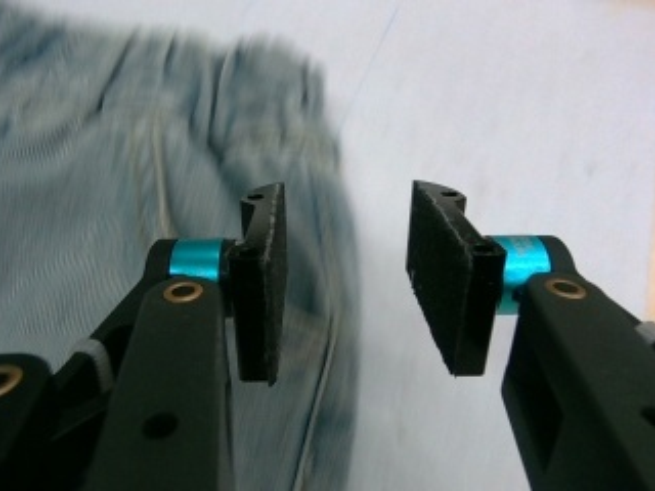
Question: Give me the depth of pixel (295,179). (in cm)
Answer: roughly 15.7cm

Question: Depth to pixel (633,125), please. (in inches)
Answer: roughly 7.5in

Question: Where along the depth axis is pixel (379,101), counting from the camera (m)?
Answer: roughly 0.195m

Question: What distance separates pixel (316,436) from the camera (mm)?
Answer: roughly 112mm

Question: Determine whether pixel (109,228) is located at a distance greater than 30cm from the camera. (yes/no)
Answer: no

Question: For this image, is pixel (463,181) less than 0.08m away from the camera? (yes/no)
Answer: no

